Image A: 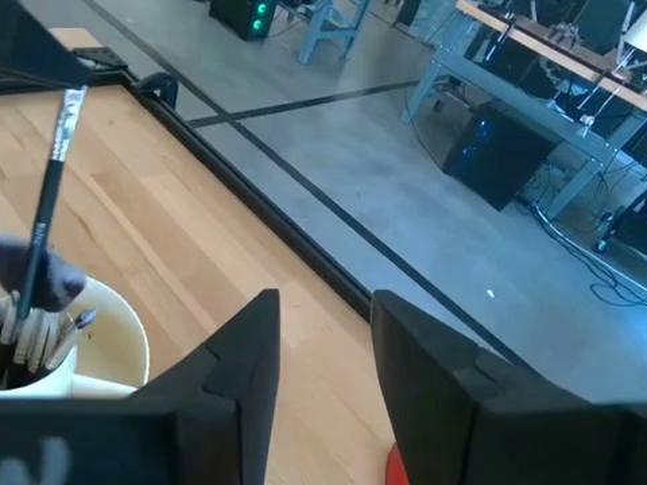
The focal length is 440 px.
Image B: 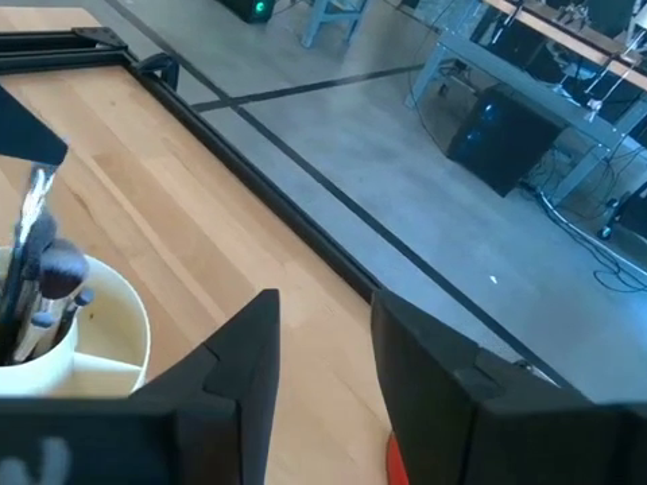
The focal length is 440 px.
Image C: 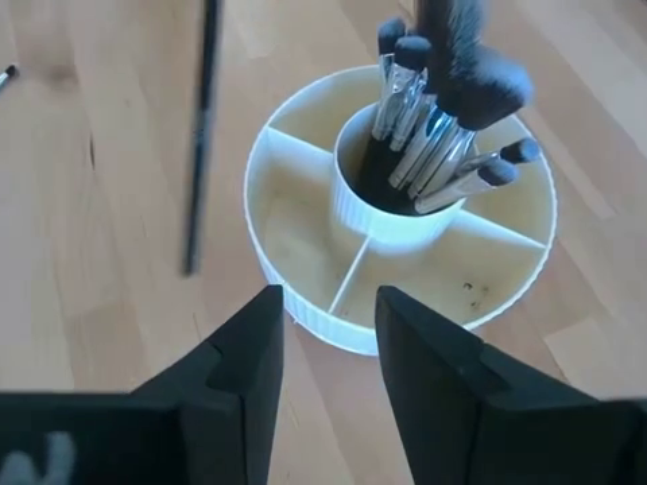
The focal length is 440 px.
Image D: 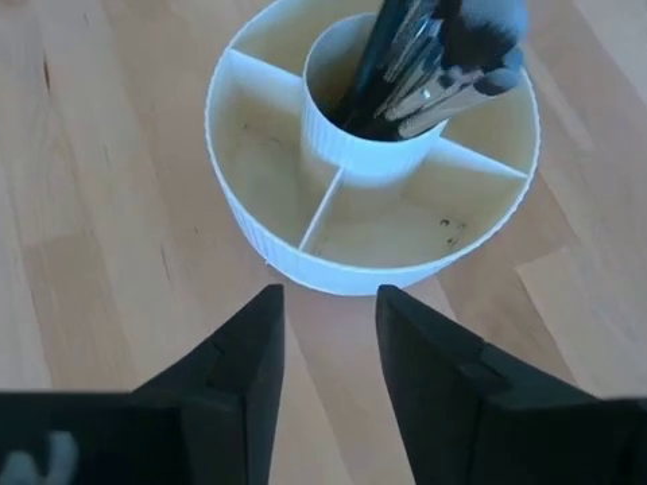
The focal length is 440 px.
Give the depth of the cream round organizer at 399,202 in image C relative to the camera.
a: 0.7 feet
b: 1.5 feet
a
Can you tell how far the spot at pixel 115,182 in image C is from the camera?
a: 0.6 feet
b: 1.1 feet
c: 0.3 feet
b
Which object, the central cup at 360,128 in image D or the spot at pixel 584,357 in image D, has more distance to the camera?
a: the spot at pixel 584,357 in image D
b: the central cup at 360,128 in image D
a
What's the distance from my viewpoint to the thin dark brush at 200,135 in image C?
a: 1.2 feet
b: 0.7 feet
a
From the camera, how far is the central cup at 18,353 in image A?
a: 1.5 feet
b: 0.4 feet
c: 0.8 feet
c
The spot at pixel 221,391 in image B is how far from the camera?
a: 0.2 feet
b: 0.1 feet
a
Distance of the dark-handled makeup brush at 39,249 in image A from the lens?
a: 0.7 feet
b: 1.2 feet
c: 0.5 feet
a
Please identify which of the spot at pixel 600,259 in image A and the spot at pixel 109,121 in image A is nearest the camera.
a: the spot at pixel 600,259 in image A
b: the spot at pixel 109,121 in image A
b
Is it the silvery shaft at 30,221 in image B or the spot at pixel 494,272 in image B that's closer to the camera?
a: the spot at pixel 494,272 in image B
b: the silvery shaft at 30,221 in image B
b
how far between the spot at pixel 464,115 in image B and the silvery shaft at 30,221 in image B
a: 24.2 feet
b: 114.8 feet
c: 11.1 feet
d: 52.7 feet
c
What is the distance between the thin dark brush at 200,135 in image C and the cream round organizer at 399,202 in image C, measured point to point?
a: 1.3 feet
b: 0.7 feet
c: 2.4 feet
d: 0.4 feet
b
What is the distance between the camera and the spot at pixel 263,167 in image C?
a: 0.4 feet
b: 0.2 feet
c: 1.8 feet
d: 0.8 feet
d
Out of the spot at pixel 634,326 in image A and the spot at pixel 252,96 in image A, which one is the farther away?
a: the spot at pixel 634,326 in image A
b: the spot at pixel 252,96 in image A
b
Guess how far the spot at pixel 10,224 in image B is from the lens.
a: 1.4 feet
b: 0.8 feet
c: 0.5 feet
a
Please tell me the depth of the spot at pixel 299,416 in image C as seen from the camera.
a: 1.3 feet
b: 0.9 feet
b
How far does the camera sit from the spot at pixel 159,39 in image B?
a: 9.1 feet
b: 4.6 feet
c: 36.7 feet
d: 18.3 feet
a
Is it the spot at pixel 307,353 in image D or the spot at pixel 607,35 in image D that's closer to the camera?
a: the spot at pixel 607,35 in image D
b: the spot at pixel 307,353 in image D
b
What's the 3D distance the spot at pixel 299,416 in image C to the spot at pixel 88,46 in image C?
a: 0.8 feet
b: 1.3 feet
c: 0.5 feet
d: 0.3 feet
b
